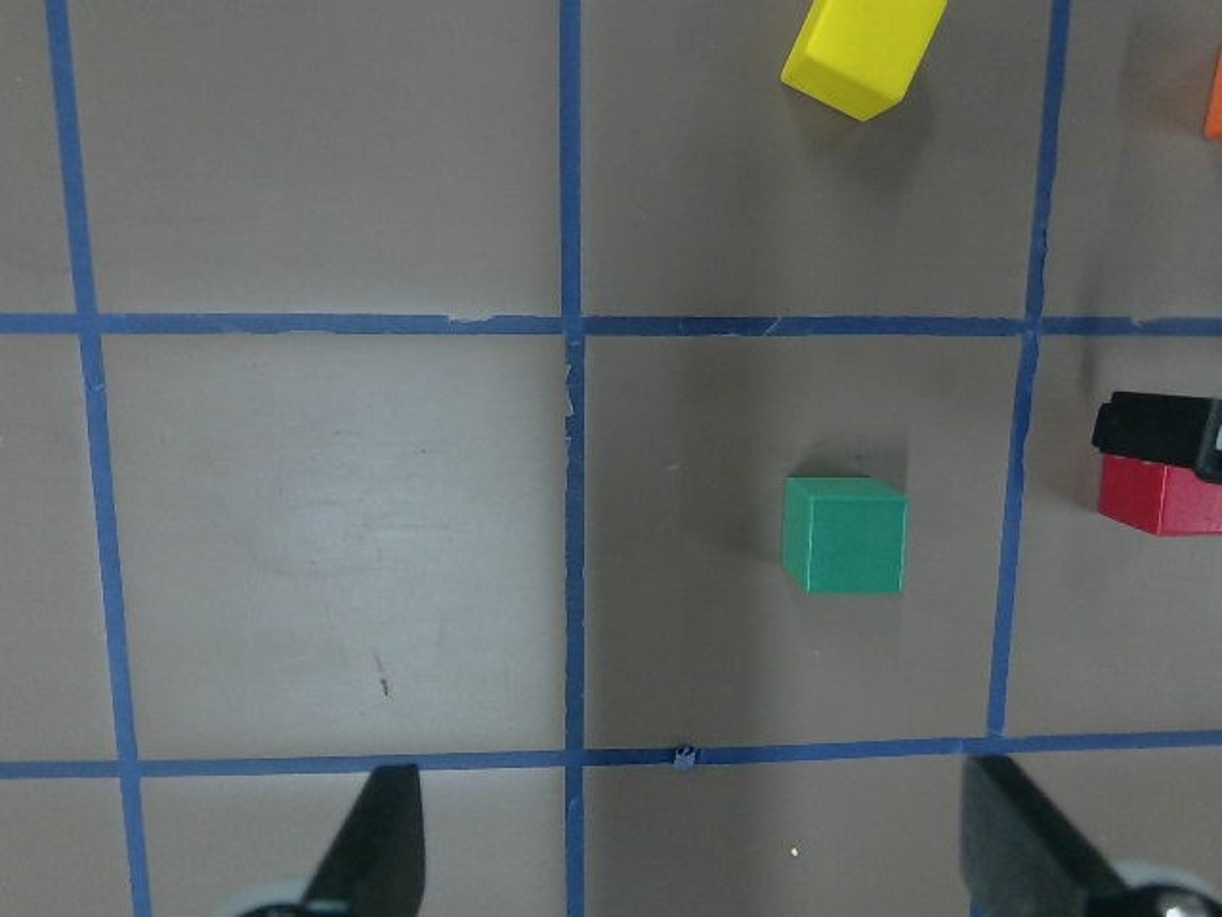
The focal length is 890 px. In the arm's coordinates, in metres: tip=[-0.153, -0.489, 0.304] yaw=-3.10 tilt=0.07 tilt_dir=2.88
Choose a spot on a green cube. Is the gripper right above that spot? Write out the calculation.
Green cube: at (846, 524)
Spot straight below the gripper: (603, 493)
Error right in the image ≈ 0.115 m
Error up in the image ≈ -0.010 m
Image right, in the arm's axes = (cos(yaw), sin(yaw)) = (cos(-3.10), sin(-3.10)) = (-0.999, -0.042)
Image up, in the arm's axes = (-sin(yaw), cos(yaw)) = (0.042, -0.999)
Move = error right × image right + error up × image up = 0.115 × (-0.999, -0.042) + (-0.010) × (0.042, -0.999) = (-0.115, 0.005) m
Goal = tip + move = (-0.153, -0.489) + (-0.115, 0.005) = (-0.268, -0.484) m
Distance to move = √((-0.115)² + 0.005²) = 0.115 m
Lined up (within 0.02 m)? 0.115 ≥ 0.02, so no
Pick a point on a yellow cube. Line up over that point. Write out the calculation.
Yellow cube: at (854, 58)
Spot straight below the gripper: (603, 493)
Error right in the image ≈ 0.112 m
Error up in the image ≈ 0.199 m
Image right, in the arm's axes = (cos(yaw), sin(yaw)) = (cos(-3.10), sin(-3.10)) = (-0.999, -0.042)
Image up, in the arm's axes = (-sin(yaw), cos(yaw)) = (0.042, -0.999)
Move = error right × image right + error up × image up = 0.112 × (-0.999, -0.042) + 0.199 × (0.042, -0.999) = (-0.104, -0.204) m
Goal = tip + move = (-0.153, -0.489) + (-0.104, -0.204) = (-0.257, -0.693) m
Distance to move = √((-0.104)² + (-0.204)²) = 0.229 m
Lined up already (within 0.02 m)? 0.229 ≥ 0.02, so no
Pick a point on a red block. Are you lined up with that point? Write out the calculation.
Red block: at (1156, 497)
Spot straight below the gripper: (603, 493)
Error right in the image ≈ 0.271 m
Error up in the image ≈ -0.003 m
Image right, in the arm's axes = (cos(yaw), sin(yaw)) = (cos(-3.10), sin(-3.10)) = (-0.999, -0.042)
Image up, in the arm's axes = (-sin(yaw), cos(yaw)) = (0.042, -0.999)
Move = error right × image right + error up × image up = 0.271 × (-0.999, -0.042) + (-0.003) × (0.042, -0.999) = (-0.271, -0.008) m
Goal = tip + move = (-0.153, -0.489) + (-0.271, -0.008) = (-0.424, -0.497) m
Distance to move = √((-0.271)² + (-0.008)²) = 0.271 m
Lined up (within 0.02 m)? 0.271 ≥ 0.02, so no
